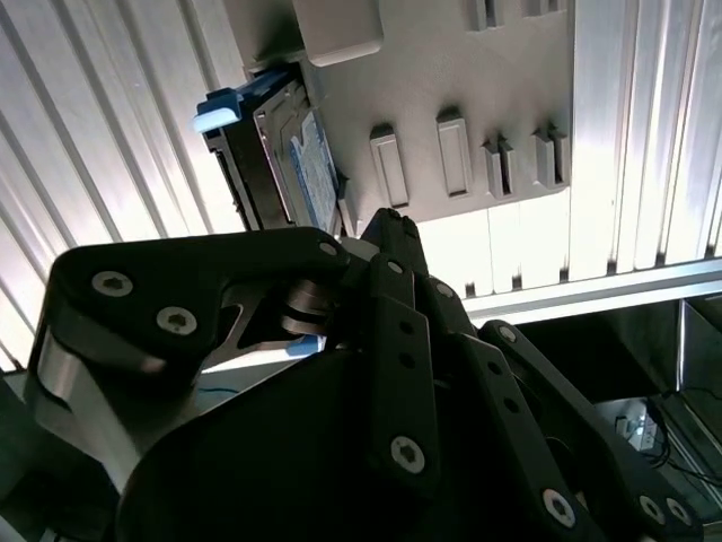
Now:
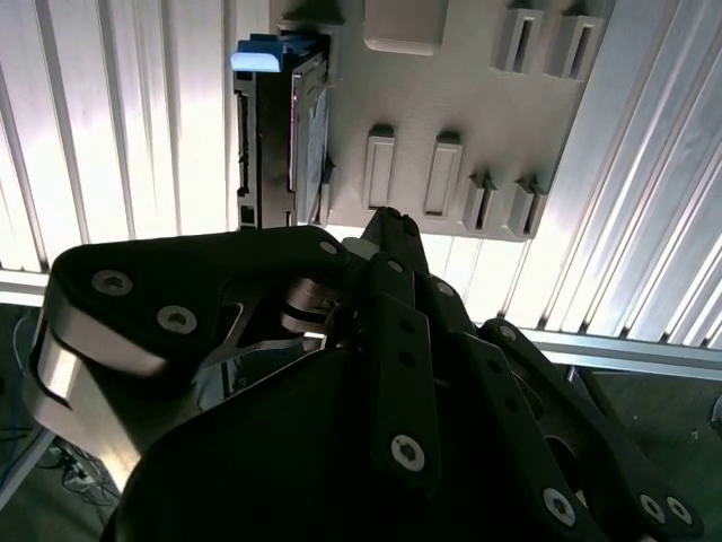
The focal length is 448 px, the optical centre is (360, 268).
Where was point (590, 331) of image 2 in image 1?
[669, 261]
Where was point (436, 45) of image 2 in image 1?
[379, 40]
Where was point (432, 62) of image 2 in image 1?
[403, 49]
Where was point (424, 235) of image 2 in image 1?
[458, 216]
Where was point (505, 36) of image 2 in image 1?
out of view
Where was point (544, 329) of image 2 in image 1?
[616, 273]
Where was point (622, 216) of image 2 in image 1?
[663, 127]
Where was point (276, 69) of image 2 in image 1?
[235, 118]
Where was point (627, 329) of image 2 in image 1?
[712, 246]
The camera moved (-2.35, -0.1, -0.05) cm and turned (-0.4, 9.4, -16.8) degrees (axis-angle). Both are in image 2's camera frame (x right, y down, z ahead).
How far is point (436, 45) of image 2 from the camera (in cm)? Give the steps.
Match in image 1: (379, 40)
Lens distortion: small
Corrected for the turn = (379, 40) rotated by (0.4, -9.4, 16.8) degrees = (372, 42)
Disparity in x = 372 - 436 = -64 px
Pixels from centre = 372 - 360 = 12 px
Depth = (focal length · move right - pixels from centre · move ahead) / disparity = (448 · (-2.35) - 12 · (-0.05)) / (-64) = (-1052.8 - (-0.6)) / (-64) = -1052.2 / (-64) = 16.4 cm
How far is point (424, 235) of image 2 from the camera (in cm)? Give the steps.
Match in image 1: (458, 216)
Lens distortion: small
Corrected for the turn = (458, 216) rotated by (0.4, -9.4, 16.8) degrees = (395, 233)
Disparity in x = 395 - 424 = -29 px
Pixels from centre = 395 - 360 = 35 px
Depth = (focal length · move right - pixels from centre · move ahead) / disparity = (448 · (-2.35) - 35 · (-0.05)) / (-29) = (-1052.8 - (-1.75)) / (-29) = -1051.05 / (-29) = 36.2 cm
